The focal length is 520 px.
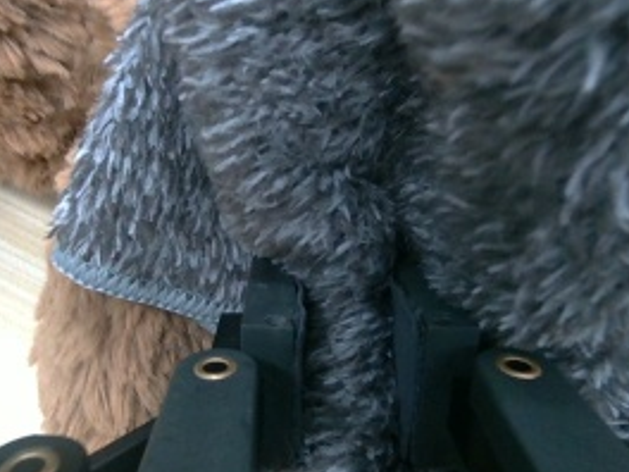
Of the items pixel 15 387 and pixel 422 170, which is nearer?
pixel 422 170

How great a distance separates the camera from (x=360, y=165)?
8.5 centimetres

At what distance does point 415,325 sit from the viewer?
0.254 feet

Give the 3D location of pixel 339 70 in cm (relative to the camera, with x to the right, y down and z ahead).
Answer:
(0.4, -2.5, 7.8)

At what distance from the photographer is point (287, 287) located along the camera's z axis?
85 mm

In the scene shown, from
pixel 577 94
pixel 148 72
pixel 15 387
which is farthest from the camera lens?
pixel 15 387

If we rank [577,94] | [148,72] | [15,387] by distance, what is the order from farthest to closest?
[15,387] → [148,72] → [577,94]

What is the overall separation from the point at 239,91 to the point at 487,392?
56 millimetres

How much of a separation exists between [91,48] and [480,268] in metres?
0.093

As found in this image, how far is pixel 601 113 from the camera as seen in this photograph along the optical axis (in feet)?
0.207

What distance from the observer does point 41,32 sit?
113mm

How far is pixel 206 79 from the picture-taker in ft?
0.261

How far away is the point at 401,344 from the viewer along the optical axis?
0.277 ft

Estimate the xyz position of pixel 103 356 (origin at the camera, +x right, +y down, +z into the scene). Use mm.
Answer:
(-45, 26, 107)

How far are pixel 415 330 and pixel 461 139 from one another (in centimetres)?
2.8

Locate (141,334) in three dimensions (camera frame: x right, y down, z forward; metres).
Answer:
(-0.035, 0.020, 0.102)

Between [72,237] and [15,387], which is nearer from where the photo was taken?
[72,237]

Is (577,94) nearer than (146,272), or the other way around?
(577,94)

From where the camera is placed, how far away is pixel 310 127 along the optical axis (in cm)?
8.1

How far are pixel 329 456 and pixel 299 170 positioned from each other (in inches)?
1.86

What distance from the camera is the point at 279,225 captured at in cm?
8.5

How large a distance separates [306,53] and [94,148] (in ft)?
0.128

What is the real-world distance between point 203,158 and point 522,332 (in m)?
0.056
